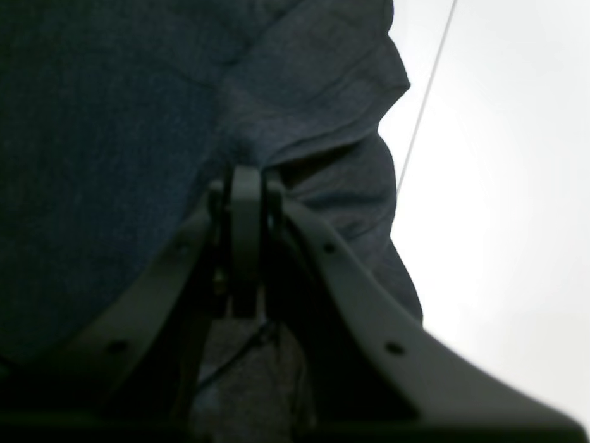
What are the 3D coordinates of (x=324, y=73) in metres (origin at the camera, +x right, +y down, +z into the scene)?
(0.013, -0.068, 0.163)

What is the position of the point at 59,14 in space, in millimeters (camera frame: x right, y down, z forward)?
(-143, -126, 195)

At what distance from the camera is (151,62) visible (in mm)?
195

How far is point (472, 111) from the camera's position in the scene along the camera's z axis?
0.642 ft

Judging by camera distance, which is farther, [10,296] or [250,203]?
[10,296]

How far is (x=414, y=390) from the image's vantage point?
0.051 m

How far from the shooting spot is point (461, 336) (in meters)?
0.206

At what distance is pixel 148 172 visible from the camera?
0.662 ft

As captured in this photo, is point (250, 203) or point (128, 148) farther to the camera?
point (128, 148)

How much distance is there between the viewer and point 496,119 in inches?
7.72

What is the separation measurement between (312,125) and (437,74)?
8.5cm

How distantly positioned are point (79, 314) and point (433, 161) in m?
0.233

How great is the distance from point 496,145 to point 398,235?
6.9 centimetres

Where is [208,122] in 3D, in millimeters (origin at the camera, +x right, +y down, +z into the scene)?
(-50, -57, 196)

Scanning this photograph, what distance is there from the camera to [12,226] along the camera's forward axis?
207 mm

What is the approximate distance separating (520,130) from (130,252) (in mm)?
230

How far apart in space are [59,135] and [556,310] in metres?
0.306

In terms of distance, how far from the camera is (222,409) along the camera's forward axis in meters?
0.193

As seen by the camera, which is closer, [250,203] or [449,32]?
[250,203]

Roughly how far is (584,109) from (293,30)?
155mm

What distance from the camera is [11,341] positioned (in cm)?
21.2
